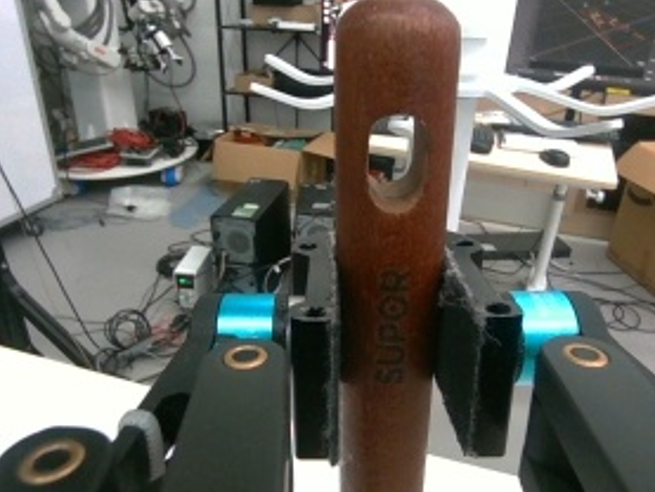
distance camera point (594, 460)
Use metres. It's 0.054 metres away.
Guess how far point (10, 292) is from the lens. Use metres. That's 1.423 metres.
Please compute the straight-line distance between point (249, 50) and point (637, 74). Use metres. About 2.291 metres, straight-line.
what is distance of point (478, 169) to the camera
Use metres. The depth is 1.409 metres.
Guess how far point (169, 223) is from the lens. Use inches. Roughly 97.0 inches.
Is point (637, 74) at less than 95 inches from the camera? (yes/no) Yes.
